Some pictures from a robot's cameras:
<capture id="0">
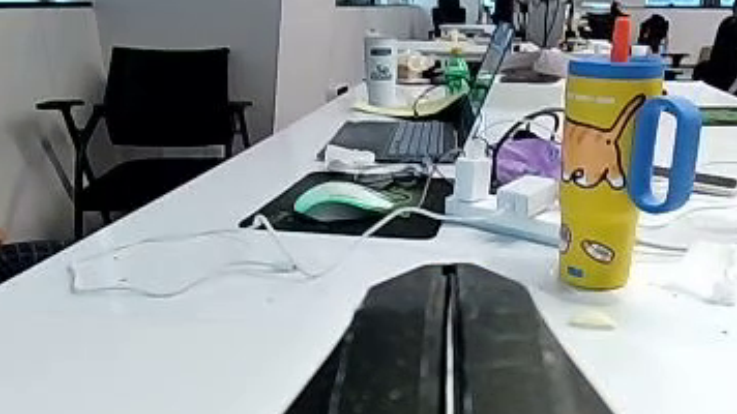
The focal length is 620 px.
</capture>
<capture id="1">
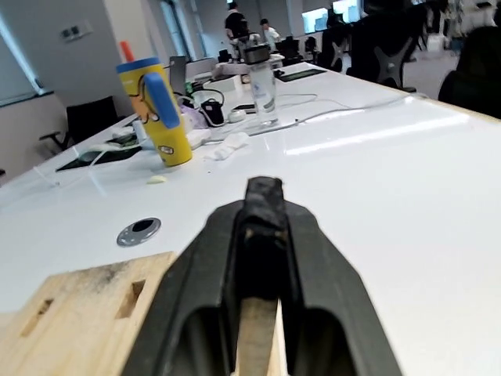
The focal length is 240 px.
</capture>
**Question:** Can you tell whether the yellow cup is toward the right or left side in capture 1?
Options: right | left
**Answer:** left

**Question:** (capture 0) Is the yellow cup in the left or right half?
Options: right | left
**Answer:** right

